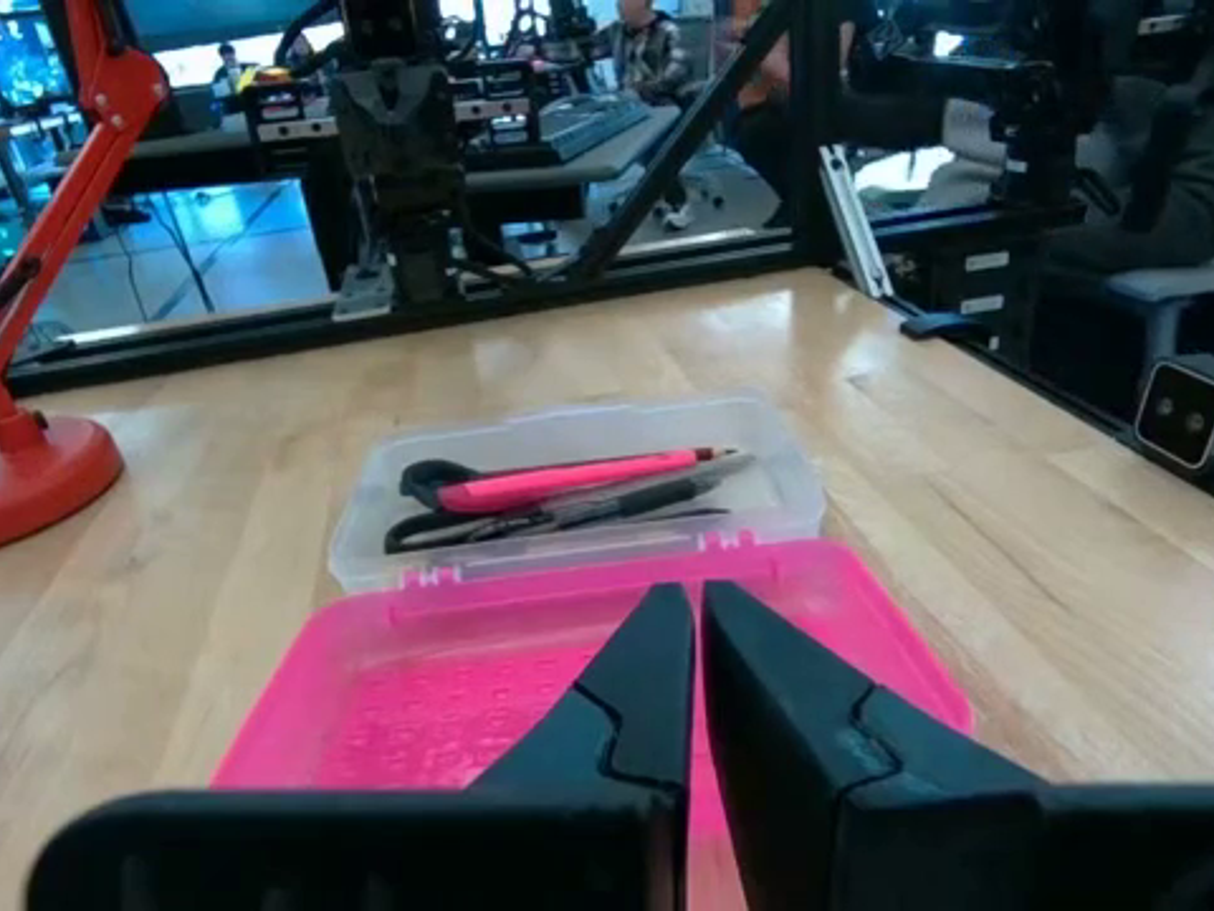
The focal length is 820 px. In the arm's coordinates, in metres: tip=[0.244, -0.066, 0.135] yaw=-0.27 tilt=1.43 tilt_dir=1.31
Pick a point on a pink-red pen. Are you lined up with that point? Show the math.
Pink-red pen: pixel (565, 477)
Spot straight below the gripper: below the picture
Gap right in the picture ≈ -0.045 m
Gap up in the picture ≈ 0.269 m
Picture right, in the arm's axes = (cos(yaw), sin(yaw)) = (cos(-0.27), sin(-0.27)) = (0.964, -0.267)
Picture up, in the arm's axes = (-sin(yaw), cos(yaw)) = (0.267, 0.964)
Move = gap right × picture right + gap up × picture up = -0.045 × (0.964, -0.267) + 0.269 × (0.267, 0.964) = (0.028, 0.271) m
Goal = tip + move = (0.244, -0.066) + (0.028, 0.271) = (0.272, 0.205) m
Length of the move = √(0.028² + 0.271²) = 0.272 m
Lined up (within 0.02 m)? 0.272 ≥ 0.02, so no
